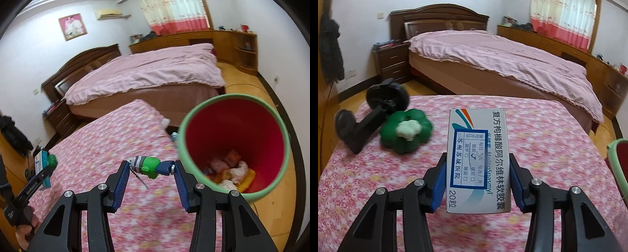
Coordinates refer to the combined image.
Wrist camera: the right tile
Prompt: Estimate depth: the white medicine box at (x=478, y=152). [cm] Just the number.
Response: 10

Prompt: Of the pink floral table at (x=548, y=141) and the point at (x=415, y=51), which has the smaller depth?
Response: pink floral table at (x=548, y=141)

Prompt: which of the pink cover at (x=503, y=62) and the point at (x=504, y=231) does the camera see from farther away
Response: pink cover at (x=503, y=62)

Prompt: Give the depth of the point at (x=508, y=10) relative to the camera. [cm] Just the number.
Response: 258

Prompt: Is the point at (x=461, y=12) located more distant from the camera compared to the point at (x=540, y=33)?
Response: no

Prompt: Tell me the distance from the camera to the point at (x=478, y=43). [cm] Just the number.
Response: 139

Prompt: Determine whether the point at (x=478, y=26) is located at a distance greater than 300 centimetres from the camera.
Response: no

